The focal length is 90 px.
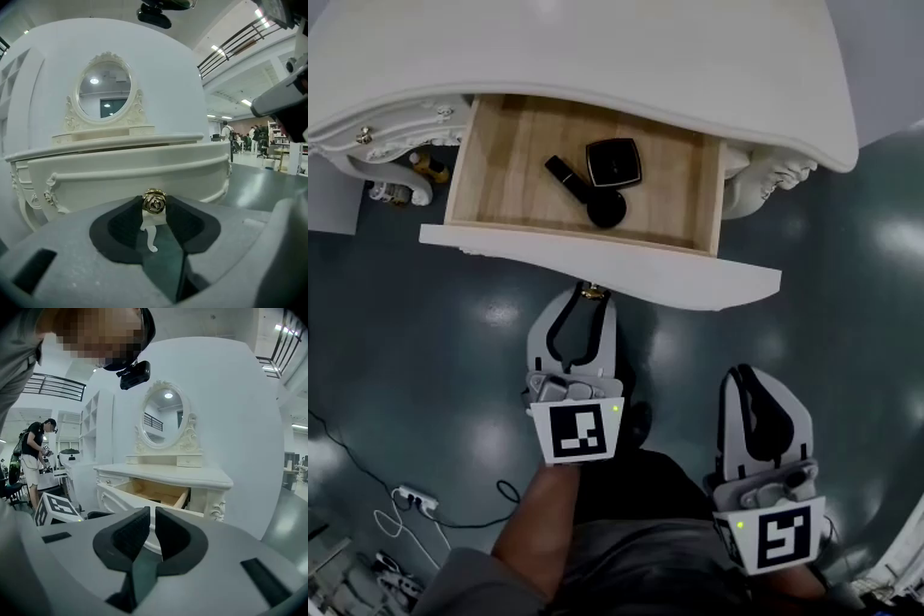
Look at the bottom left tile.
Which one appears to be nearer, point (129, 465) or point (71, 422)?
point (129, 465)

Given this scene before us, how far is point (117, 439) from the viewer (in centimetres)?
121.6

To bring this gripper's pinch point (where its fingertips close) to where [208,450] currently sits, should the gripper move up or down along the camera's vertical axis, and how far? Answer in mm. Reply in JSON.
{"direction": "up", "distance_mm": 138}

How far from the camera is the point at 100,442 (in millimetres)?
1142

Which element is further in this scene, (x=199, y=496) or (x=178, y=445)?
(x=178, y=445)

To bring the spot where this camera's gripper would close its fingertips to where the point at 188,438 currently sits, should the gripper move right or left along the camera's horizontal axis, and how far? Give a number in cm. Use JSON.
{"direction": "right", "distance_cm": 27.9}

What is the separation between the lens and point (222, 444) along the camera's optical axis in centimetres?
57.3

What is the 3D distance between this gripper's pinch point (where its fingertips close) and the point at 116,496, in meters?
0.206

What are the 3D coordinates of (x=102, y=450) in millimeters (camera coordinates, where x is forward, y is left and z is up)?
(1169, 719, 157)

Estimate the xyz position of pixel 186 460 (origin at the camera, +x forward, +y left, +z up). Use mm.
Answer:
(583, -216, 10)

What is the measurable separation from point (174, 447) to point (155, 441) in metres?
0.234

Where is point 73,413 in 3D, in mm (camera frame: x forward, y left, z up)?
(2269, 2728, 1684)

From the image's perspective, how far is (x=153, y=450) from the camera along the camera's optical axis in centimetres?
86.0

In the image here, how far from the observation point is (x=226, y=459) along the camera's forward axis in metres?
0.559

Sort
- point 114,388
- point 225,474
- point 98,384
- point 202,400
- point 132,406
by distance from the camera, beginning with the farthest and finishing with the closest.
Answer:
point 98,384
point 114,388
point 132,406
point 202,400
point 225,474

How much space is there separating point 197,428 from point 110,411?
126.8 centimetres

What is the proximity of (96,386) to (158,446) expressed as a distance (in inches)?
100.46

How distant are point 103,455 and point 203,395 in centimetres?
134.3

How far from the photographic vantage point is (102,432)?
116.2 centimetres

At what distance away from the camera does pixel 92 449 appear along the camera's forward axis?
1609mm

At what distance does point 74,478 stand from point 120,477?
0.774 meters

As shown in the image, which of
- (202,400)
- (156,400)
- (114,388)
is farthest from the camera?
(114,388)

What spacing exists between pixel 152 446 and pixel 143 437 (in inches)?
6.07

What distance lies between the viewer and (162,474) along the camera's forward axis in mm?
395

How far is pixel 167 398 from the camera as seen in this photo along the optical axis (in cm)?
78.2

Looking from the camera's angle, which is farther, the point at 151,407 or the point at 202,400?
the point at 151,407

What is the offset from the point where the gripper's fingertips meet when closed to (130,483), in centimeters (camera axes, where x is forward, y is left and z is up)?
(40.2, 12.4, -7.3)
